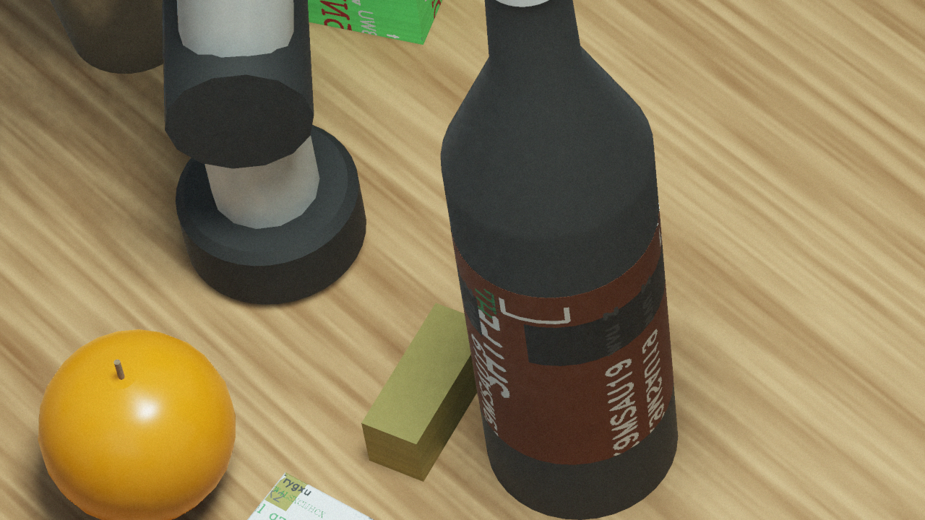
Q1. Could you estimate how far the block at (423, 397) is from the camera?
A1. It's about 140 cm away.

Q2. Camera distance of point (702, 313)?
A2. Point (702, 313) sits about 145 cm away.

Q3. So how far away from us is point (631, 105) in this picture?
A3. Estimated at 126 cm.

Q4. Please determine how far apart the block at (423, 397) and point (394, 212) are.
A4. Straight line: 12 cm.

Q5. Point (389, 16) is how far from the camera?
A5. Around 153 cm.

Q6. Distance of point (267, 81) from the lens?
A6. 136 cm from the camera.

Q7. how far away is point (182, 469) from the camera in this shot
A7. Maybe 137 cm.

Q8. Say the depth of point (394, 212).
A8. Somewhere near 149 cm.

